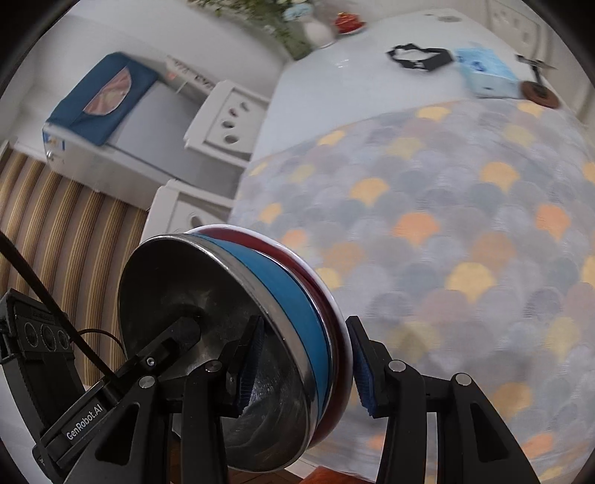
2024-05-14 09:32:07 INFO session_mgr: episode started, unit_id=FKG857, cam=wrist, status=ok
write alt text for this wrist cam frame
A black robot gripper holds a stack of nested bowls beside a table covered with a scale-patterned cloth.

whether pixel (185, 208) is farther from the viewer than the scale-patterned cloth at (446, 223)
Yes

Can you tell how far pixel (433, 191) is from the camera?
It's roughly 24.7 centimeters from the lens.

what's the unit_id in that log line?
FKG857

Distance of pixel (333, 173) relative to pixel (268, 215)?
They're about 14.4 centimeters apart.

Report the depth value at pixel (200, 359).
About 15.0 centimeters.

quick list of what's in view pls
Gripper, nested bowls, patterned tablecloth, white chairs, light blue packet, black strap, flowers, vase

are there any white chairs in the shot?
Yes, there are white chairs next to the table.

